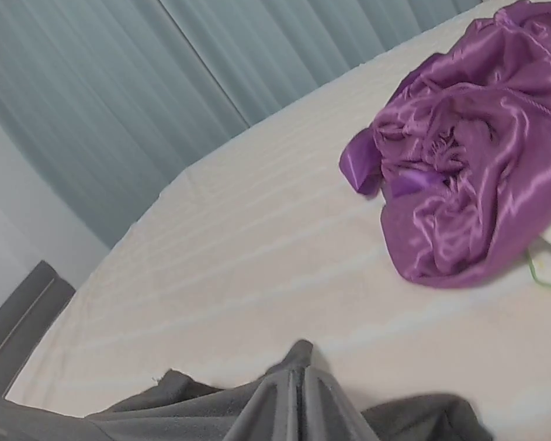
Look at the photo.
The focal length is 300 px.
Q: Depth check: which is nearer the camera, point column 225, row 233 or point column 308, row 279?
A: point column 308, row 279
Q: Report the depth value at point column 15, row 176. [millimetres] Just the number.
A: 1788
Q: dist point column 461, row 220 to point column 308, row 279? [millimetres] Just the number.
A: 147
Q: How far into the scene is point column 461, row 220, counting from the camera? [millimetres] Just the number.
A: 176
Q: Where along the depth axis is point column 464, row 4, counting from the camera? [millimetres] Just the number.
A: 1102
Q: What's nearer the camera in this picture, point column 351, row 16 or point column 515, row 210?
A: point column 515, row 210
